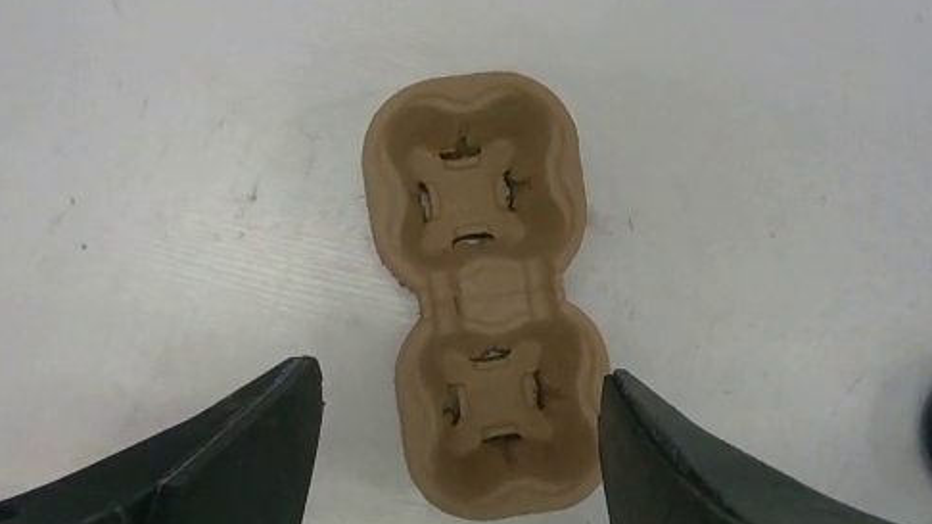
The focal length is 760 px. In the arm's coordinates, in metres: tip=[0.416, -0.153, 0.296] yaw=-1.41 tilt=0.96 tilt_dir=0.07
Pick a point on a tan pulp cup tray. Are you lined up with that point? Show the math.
Tan pulp cup tray: pixel (472, 160)
Going straight down, the gripper lands at: (418, 358)
Gap right in the image ~ 0.028 m
Gap up in the image ~ 0.105 m
Image right, in the arm's axes = (cos(yaw), sin(yaw)) = (cos(-1.41), sin(-1.41)) = (0.160, -0.987)
Image up, in the arm's axes = (-sin(yaw), cos(yaw)) = (0.987, 0.160)
Move = gap right * image right + gap up * image up = 0.028 * (0.160, -0.987) + 0.105 * (0.987, 0.160) = (0.108, -0.011) m
New position = tip + move = (0.416, -0.153) + (0.108, -0.011) = (0.524, -0.164) m
Distance to move = sqrt(0.108**2 + (-0.011)**2) = 0.109 m
Lined up (within 0.02 m)? 0.109 >= 0.02, so no
